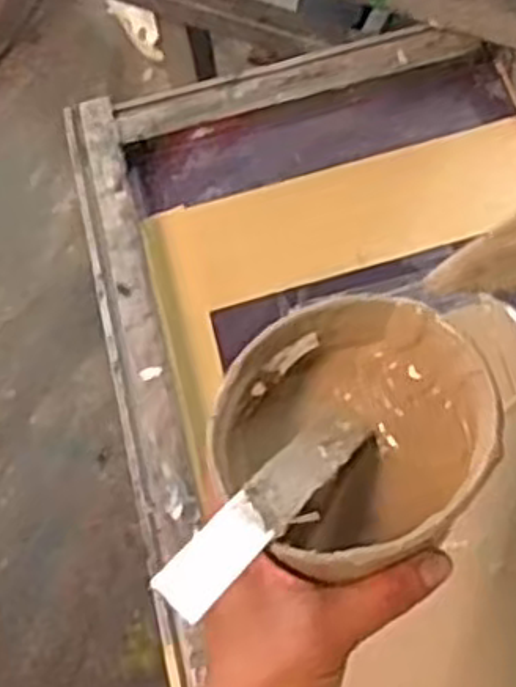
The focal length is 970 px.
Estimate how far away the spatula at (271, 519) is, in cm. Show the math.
Edge pixels: (357, 425), (172, 610)
Physical size ≈ 10.4 cm
Size in pixels = √((357 - 172)² + (610 - 425)²) = 262 px
Depth = focal length · physical size / size in pixels = 970 · 10.4 / 262 = 38.5 cm
